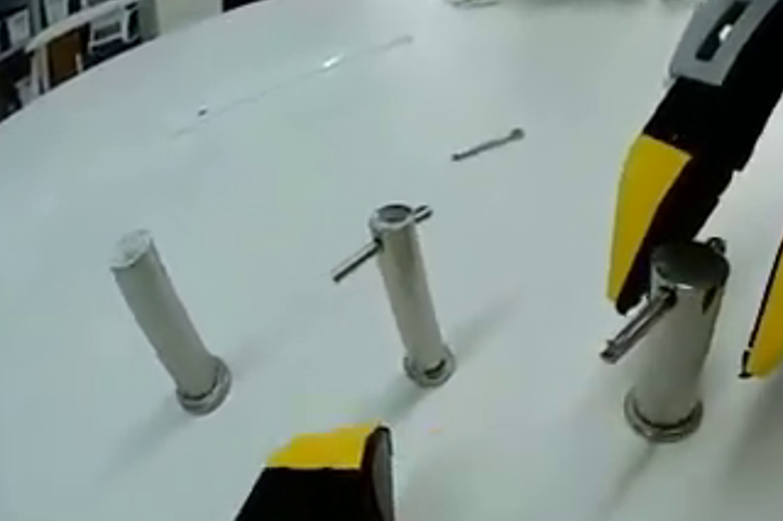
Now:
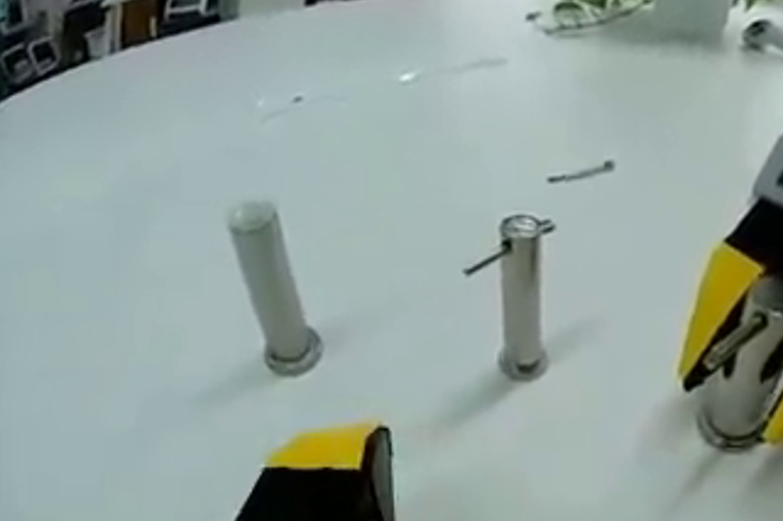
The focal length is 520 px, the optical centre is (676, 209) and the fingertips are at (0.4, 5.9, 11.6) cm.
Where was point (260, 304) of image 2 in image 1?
[157, 341]
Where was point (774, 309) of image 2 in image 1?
[681, 282]
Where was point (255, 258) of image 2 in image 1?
[140, 294]
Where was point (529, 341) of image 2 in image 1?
[428, 342]
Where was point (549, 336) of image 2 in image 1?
[450, 333]
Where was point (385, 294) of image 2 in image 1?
[287, 308]
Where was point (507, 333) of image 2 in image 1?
[404, 337]
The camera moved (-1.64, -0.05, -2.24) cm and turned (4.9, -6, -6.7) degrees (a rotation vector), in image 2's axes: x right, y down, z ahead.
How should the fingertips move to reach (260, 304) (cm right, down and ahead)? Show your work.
In image 1: (157, 341)
Lens distortion: too large to triangulate
Estimated depth ≈ 13.5 cm
Right of the camera ≈ -14.4 cm
Down from the camera ≈ 3.3 cm
Offset = (right, down, depth) − fingertips = (-14.4, 3.3, 13.5) − (0.4, 5.9, 11.6) = (-14.8, -2.6, 1.9) cm
Between the fingers? no
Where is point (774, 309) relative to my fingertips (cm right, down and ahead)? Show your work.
In image 1: (681, 282)
Lens distortion: small
With the camera's turn undone = (681, 282) rotated by (-4.9, 6, 6.7) degrees = (725, 332)
Disparity in x = 725 − 774 = -49 px
Pixels from centre = 725 − 676 = 49 px
Depth = (focal length × move right − pixels from centre × move ahead) ÷ disparity = (520 × (-1.64) − 49 × (-2.24)) ÷ (-49) = (-852.8 − (-109.76)) ÷ (-49) = -743.04 ÷ (-49) = 15.2 cm
Right of the camera = (x − centre x) × depth ÷ focal length = (774 − 676) × 15.2 ÷ 520 = 2.9 cm
Down from the camera = (y − centre y) × depth ÷ focal length = (309 − 209) × 15.2 ÷ 520 = 2.9 cm
Offset = (right, down, depth) − fingertips = (2.9, 2.9, 15.2) − (0.4, 5.9, 11.6) = (2.5, -3.0, 3.6) cm
Between the fingers? no
